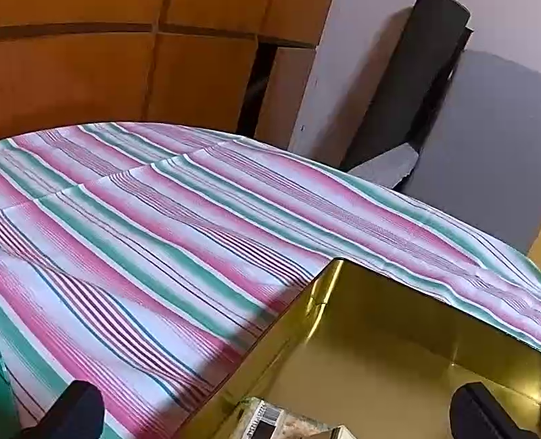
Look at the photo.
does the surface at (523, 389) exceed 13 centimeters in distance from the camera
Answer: yes
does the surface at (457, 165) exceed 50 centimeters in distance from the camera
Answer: yes
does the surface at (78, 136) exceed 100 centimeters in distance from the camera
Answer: no
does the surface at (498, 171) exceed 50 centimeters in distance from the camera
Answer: yes
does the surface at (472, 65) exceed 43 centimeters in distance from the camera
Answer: yes
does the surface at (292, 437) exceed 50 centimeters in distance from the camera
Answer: no
